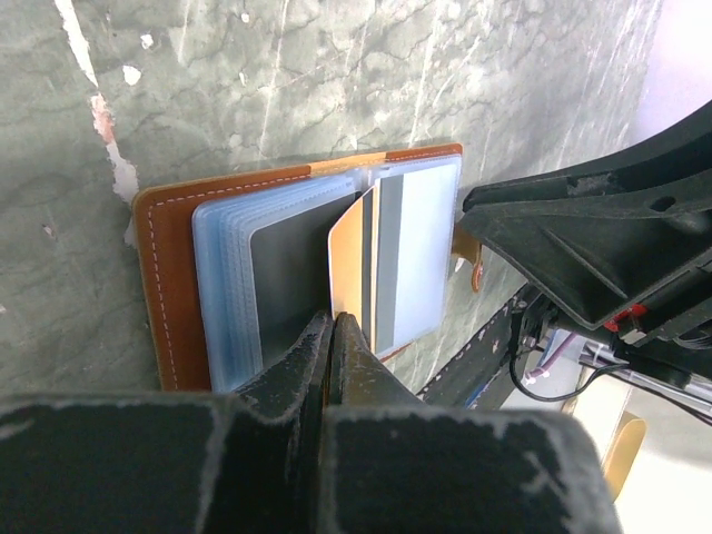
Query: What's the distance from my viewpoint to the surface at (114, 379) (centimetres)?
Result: 11.8 cm
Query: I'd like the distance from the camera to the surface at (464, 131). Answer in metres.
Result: 0.222 m
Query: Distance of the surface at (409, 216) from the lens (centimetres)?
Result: 18.9 cm
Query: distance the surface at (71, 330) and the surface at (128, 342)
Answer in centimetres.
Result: 1.5 cm
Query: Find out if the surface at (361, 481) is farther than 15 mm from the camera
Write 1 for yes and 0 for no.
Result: 1
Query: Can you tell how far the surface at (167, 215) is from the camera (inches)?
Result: 4.3 in
